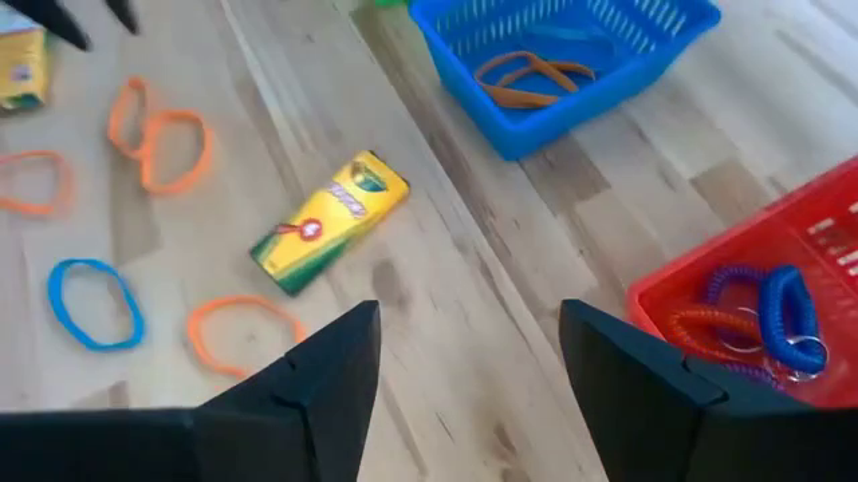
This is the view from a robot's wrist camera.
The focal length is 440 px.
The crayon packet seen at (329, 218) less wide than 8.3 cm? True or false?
True

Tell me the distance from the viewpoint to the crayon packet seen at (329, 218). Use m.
Depth: 0.261 m.

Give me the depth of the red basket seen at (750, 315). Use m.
The depth is 0.234 m.

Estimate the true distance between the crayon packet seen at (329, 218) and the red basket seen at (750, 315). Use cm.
Roughly 24.3 cm in a straight line.

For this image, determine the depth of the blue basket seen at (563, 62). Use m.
0.302 m from the camera.

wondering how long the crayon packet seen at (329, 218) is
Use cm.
About 9.7 cm, I think.

